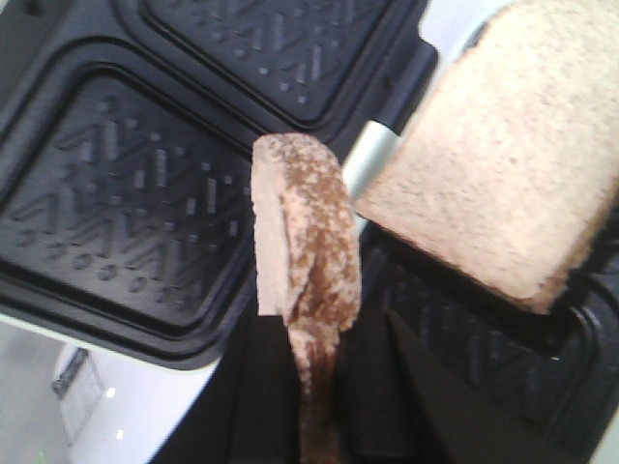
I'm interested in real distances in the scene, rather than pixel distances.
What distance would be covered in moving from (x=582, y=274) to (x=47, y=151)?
0.210 m

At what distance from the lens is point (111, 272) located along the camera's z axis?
21.6cm

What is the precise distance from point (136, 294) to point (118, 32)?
11.5 cm

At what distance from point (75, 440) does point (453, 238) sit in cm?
47.4

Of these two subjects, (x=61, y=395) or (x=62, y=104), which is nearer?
(x=62, y=104)

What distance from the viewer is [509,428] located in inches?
3.02

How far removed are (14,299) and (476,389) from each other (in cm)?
18.8

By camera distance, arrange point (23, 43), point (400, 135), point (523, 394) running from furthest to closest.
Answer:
point (400, 135) > point (23, 43) > point (523, 394)

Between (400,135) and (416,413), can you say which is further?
(400,135)

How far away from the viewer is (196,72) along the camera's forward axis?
22.2 cm

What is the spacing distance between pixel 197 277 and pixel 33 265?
7.0 cm

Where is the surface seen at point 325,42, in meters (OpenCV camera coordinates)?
(0.010, -0.093, 0.249)

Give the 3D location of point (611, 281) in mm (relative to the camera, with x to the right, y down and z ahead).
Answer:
(101, 20, 158)

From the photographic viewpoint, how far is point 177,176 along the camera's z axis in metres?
0.225

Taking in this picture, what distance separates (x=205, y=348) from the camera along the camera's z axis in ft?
0.788

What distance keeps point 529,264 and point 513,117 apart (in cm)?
6.8

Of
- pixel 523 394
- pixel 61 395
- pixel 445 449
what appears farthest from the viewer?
pixel 61 395

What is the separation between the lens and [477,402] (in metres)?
0.083

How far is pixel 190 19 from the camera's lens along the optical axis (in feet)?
0.709

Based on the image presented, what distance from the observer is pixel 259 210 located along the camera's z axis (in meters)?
0.145

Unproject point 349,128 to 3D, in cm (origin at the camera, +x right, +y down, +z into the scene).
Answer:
(2.3, -5.1, 26.1)

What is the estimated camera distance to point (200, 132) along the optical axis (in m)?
0.227

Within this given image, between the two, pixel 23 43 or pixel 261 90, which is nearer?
pixel 23 43
